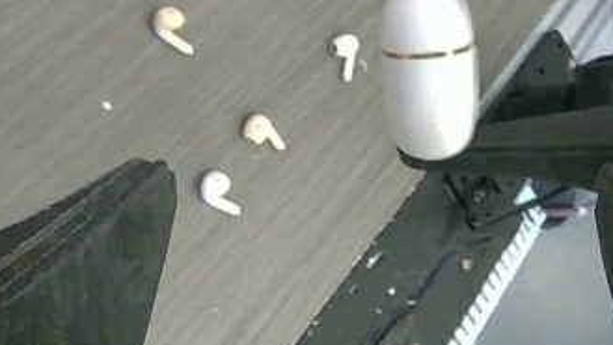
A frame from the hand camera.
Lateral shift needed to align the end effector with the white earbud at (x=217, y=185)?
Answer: 102 mm to the left
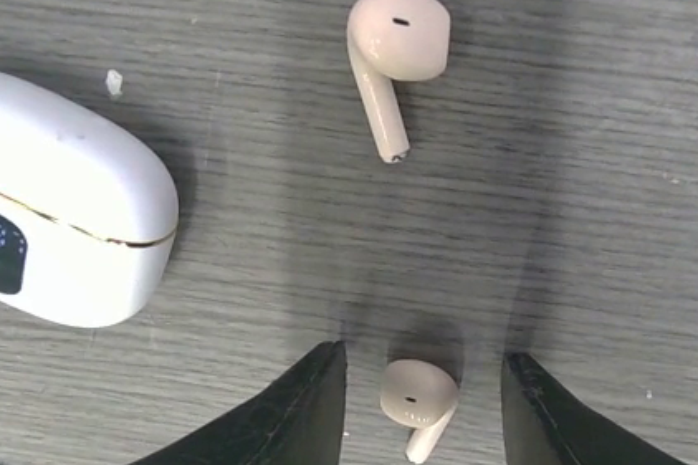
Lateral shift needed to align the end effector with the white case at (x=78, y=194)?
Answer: 61 mm to the left
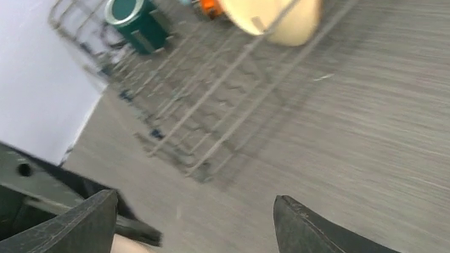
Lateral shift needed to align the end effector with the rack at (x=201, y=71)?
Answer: 4 mm to the right
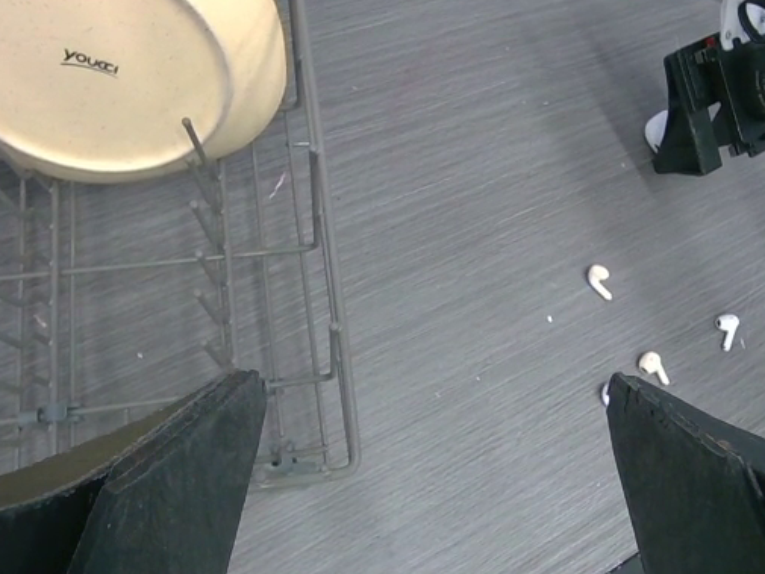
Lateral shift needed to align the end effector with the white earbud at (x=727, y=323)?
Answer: 250 mm to the right
